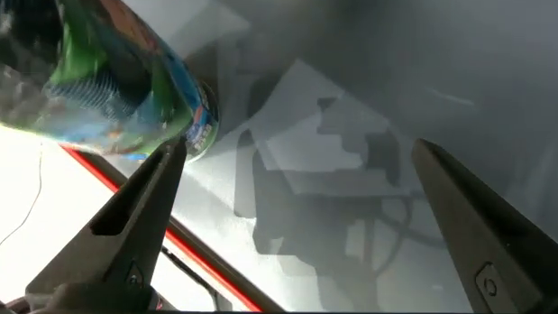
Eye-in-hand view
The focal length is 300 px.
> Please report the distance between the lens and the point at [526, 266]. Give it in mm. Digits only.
67
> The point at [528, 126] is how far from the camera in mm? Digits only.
215
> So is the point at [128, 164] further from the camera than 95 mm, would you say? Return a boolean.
true
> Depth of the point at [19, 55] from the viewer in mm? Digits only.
66
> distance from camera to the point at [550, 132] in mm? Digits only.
214
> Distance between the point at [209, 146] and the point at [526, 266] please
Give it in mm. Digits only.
179
